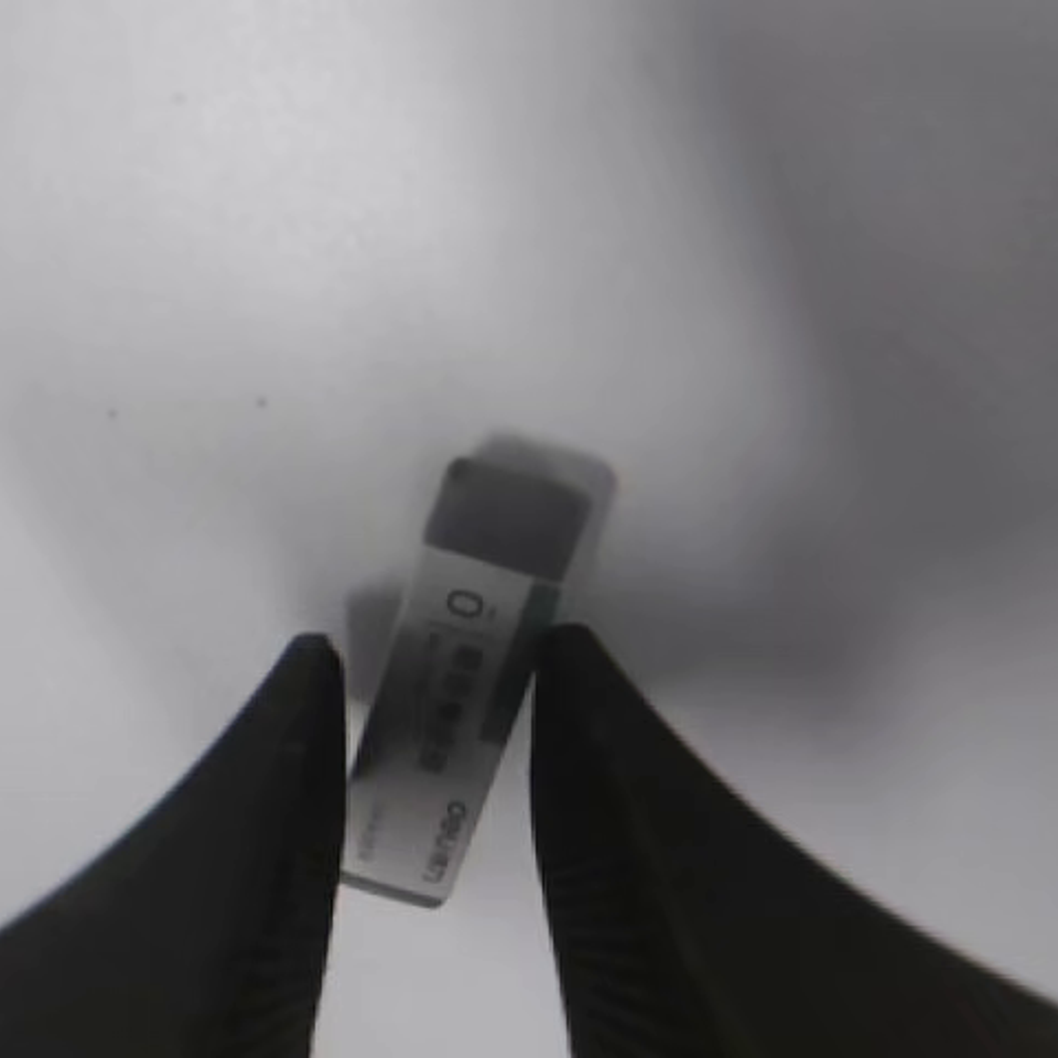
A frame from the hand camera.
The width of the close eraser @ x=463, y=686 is 1.5 cm.
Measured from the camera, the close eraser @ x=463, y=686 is 11.5 cm away.
